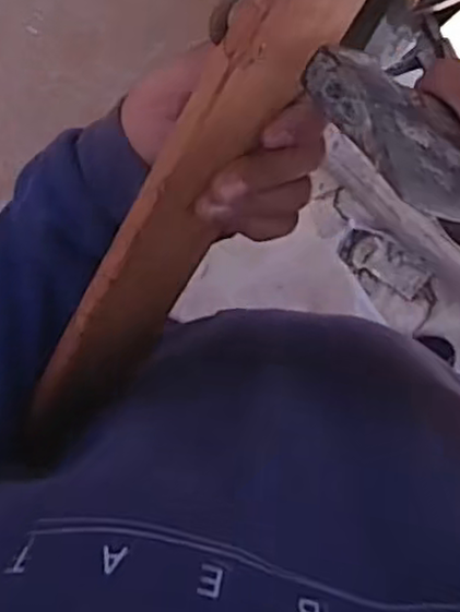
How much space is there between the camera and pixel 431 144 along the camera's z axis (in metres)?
0.28

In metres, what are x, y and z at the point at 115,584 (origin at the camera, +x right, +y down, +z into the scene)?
(-0.034, 0.079, 0.240)

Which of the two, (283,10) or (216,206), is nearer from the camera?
(283,10)

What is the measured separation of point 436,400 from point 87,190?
0.20 m

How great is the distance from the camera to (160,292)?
15.19 inches

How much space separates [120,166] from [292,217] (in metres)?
0.08

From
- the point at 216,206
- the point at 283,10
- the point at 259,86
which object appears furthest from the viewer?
the point at 216,206

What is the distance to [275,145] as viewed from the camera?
1.089 feet

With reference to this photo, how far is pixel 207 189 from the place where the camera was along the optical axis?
0.33 metres

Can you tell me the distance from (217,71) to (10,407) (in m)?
0.20

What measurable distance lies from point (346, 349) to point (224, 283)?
934mm

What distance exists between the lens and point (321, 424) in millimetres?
344

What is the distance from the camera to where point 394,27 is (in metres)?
1.25

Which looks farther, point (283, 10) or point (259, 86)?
point (259, 86)

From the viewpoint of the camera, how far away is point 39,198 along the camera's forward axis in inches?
14.19

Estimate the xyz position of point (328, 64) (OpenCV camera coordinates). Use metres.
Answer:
(0.038, -0.094, 0.291)

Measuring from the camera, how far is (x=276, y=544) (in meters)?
0.26

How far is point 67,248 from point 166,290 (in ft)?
0.19

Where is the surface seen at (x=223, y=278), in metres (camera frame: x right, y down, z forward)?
(-0.013, -0.051, 1.350)

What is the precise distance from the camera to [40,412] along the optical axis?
0.39 m

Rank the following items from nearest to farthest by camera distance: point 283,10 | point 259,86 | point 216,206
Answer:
point 283,10 < point 259,86 < point 216,206

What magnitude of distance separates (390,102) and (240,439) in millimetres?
142
